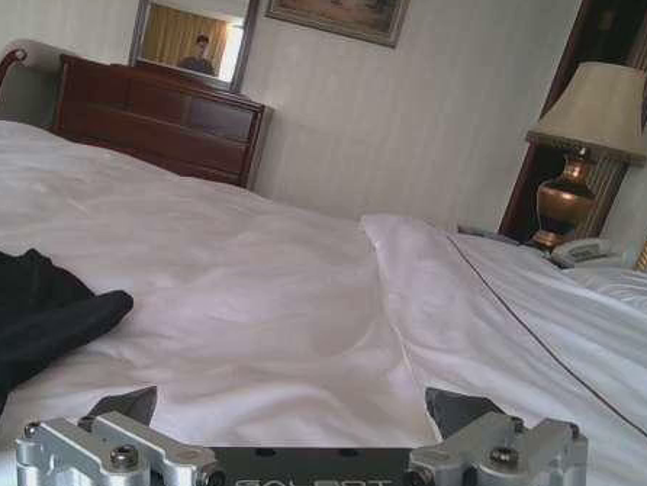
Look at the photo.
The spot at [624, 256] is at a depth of 206.4 centimetres.
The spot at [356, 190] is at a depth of 366.4 centimetres.
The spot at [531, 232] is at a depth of 355.3 centimetres.
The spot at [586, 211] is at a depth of 231.2 centimetres.
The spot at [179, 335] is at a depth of 58.5 centimetres.
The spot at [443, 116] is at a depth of 357.4 centimetres.
